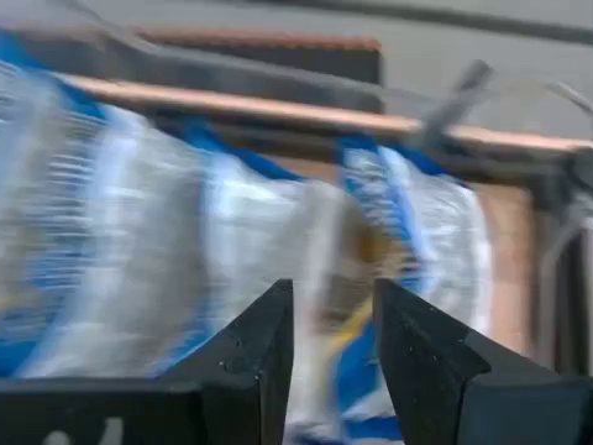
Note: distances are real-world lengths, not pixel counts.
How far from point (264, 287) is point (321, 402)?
0.053 meters

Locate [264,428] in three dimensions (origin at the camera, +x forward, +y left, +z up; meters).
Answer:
(0.064, 0.005, -0.033)

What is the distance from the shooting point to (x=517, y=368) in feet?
0.195

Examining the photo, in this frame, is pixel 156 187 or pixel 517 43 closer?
pixel 156 187

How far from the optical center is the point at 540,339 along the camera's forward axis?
0.737ft

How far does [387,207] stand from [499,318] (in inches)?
4.44

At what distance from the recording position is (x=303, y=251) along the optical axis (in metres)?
0.180

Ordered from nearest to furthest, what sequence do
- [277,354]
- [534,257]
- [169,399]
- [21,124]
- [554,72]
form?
[169,399], [277,354], [21,124], [534,257], [554,72]

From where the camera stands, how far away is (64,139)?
0.531 ft

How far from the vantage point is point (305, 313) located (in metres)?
0.172

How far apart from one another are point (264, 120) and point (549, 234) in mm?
186

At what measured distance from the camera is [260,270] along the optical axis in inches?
6.73

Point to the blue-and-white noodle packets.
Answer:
[155, 235]

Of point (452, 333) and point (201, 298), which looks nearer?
point (452, 333)

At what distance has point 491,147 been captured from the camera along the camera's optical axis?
0.245 meters

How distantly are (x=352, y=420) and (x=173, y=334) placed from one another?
81 mm

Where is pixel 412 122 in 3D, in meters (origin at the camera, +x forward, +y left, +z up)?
(0.253, -0.073, 0.063)

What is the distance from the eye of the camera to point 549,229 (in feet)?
0.777
